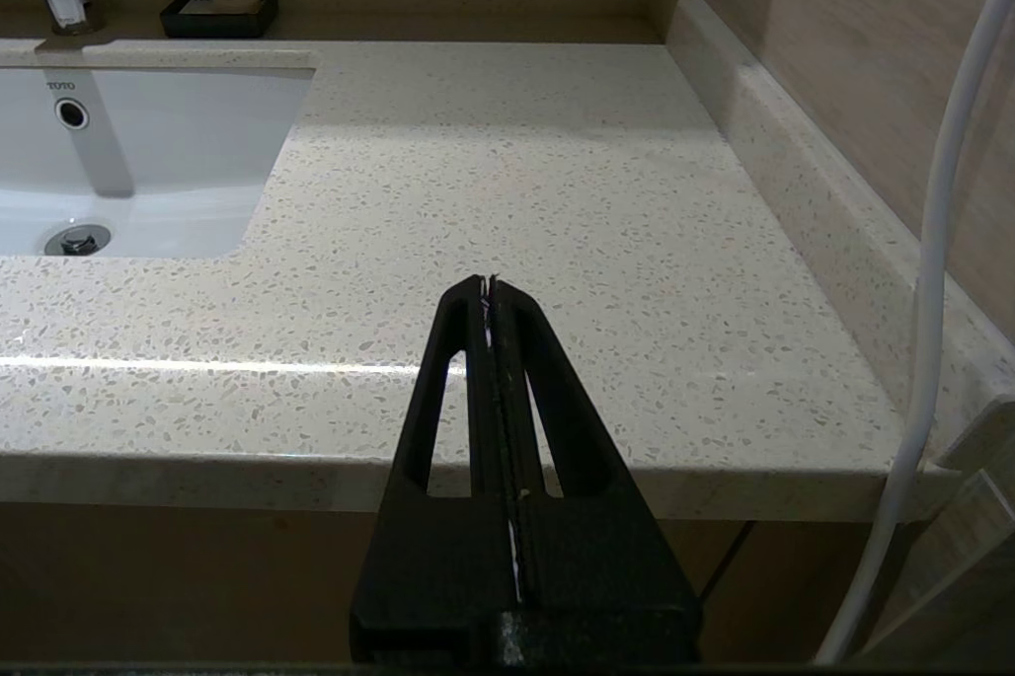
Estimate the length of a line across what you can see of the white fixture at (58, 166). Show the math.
Physical size ≈ 15.0 cm
Edges: (58, 233), (59, 69)
Size in the image = √((59 − 58)² + (233 − 69)²) = 164 px
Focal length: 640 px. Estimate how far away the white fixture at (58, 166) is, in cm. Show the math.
Depth = focal length × physical size / size in the image = 640 × 15.0 / 164 = 58.5 cm
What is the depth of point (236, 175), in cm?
61.5
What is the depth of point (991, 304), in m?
0.223
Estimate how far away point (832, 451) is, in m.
0.229
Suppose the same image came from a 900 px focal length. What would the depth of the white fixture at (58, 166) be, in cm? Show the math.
Depth = focal length × physical size / size in the image = 900 × 15.0 / 164 = 82.3 cm
